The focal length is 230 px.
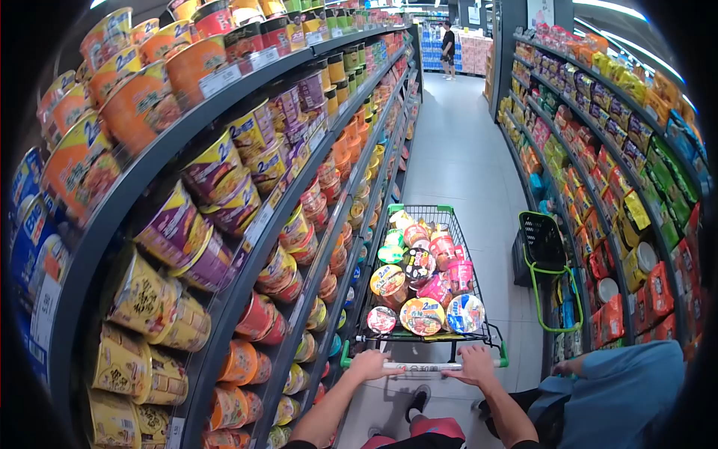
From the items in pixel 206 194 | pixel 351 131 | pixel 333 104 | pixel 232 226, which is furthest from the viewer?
pixel 351 131

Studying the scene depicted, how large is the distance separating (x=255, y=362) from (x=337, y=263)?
545 mm

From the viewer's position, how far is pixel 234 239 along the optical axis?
0.482m

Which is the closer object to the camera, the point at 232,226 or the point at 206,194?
the point at 206,194

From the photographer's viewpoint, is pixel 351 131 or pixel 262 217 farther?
pixel 351 131

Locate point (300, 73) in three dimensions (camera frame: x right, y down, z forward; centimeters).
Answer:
(-20.2, -52.6, 59.9)

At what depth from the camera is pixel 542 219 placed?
59.48 inches

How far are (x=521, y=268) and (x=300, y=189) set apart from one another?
62.20 inches

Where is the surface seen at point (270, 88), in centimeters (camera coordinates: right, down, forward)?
(-30.2, -48.1, 60.3)

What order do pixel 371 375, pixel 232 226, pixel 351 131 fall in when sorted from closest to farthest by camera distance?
1. pixel 232 226
2. pixel 371 375
3. pixel 351 131

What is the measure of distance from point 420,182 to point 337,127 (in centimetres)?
167.7

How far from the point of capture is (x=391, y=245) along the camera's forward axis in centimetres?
101.4

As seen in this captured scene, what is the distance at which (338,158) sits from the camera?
0.891 m

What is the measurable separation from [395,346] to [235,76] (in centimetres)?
163.8

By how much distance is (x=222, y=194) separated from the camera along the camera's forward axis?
38.0cm

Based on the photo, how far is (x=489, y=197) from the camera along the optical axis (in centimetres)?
219.4

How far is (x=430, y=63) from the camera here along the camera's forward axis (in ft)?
13.179

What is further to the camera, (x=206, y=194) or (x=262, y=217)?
(x=262, y=217)

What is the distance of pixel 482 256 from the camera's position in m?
1.744

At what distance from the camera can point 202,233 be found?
0.326 metres

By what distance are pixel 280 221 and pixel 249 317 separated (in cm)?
24.0

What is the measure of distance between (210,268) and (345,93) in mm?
781

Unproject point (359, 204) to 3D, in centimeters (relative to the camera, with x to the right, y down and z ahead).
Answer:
(-1.4, -15.3, 115.5)
